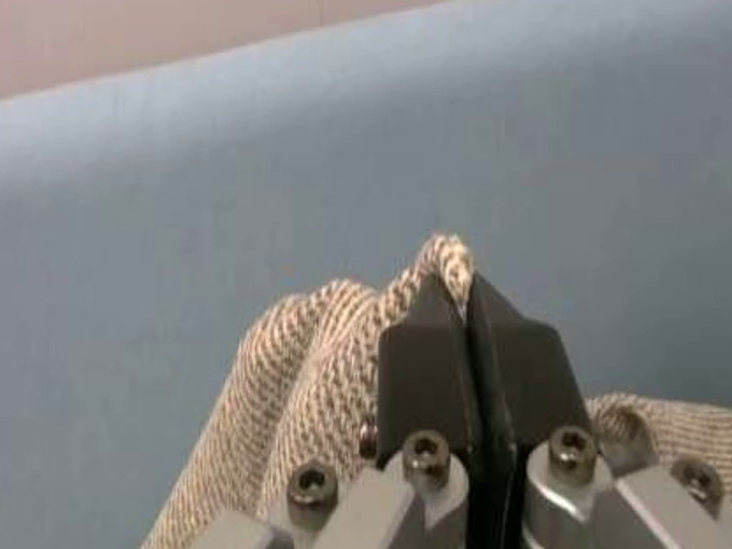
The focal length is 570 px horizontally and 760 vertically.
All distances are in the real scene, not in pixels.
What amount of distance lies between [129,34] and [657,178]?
50.5 centimetres

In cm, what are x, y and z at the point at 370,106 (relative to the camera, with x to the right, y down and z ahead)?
(0.4, -10.3, 47.7)

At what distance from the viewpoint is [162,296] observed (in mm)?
474

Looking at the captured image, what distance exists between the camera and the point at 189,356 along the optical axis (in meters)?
0.49

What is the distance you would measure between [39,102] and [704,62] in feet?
1.89

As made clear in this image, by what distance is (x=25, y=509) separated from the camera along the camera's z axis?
0.49 meters

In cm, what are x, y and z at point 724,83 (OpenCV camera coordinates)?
(33.6, -13.4, 52.2)

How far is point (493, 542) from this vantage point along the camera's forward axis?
3.90 inches

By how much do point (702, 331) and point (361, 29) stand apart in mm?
419

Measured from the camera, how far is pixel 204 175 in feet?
1.52

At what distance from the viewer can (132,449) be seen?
19.57 inches

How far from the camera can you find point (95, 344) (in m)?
0.47

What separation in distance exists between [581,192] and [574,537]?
475 millimetres

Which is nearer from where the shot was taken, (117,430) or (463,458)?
(463,458)

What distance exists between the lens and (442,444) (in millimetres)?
91

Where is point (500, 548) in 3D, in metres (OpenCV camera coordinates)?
(0.024, 0.036, 0.098)

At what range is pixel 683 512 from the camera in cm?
7.0

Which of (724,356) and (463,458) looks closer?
(463,458)

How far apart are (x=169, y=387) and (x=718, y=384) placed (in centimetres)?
56.3

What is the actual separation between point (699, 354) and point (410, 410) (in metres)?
0.60

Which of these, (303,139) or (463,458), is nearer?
(463,458)
